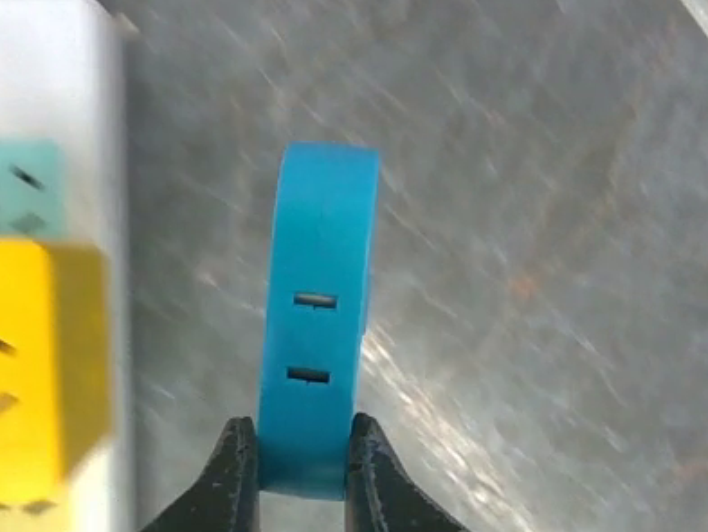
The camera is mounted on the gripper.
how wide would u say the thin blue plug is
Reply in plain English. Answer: Around 1.6 centimeters, I'd say.
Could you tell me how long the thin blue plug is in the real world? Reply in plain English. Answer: It comes to about 6.0 centimeters.
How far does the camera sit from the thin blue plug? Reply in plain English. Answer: The depth is 12.6 centimeters.
